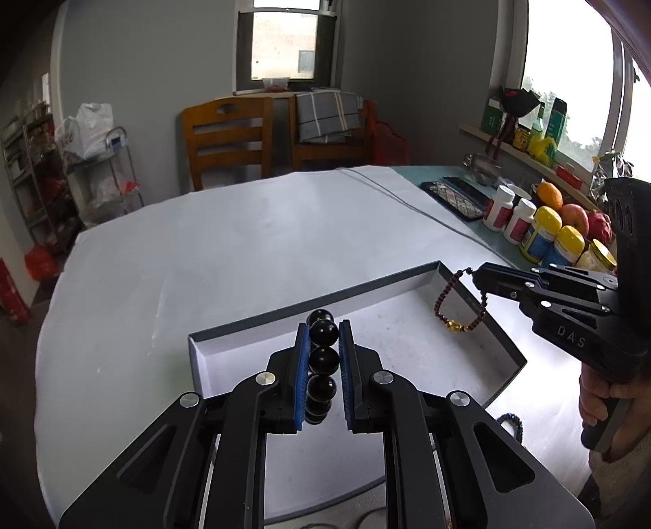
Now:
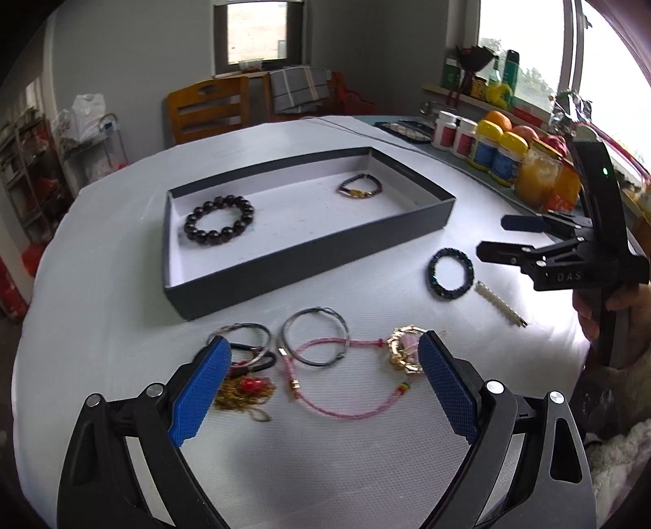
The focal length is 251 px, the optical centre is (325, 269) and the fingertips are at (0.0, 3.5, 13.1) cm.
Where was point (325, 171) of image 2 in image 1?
[384, 295]
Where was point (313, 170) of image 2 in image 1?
[373, 297]
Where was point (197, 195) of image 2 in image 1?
[227, 340]
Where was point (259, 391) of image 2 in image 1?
out of view
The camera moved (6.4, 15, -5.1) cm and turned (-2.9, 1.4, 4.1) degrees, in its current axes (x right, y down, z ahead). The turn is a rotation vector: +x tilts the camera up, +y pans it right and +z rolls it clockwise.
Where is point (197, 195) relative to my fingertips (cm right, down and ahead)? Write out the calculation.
Match in image 1: (227, 340)
Lens distortion: too large to triangulate
Estimated depth ≈ 26.8 cm
Right of the camera ≈ -15.6 cm
Down from the camera ≈ -8.9 cm
From the fingertips = (right, down, depth) − fingertips = (-15.6, -8.9, 26.8) − (0.0, 3.5, 13.1) = (-15.6, -12.4, 13.7) cm
Would closing now pinch that exact spot? no
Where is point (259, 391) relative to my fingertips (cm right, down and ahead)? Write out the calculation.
Match in image 1: out of view, so can't triangulate
Estimated depth ≈ 13.6 cm
Right of the camera ≈ -4.0 cm
Down from the camera ≈ 7.5 cm
From the fingertips = (right, down, depth) − fingertips = (-4.0, 7.5, 13.6) − (0.0, 3.5, 13.1) = (-4.0, 4.0, 0.5) cm
Would closing now pinch that exact spot? no
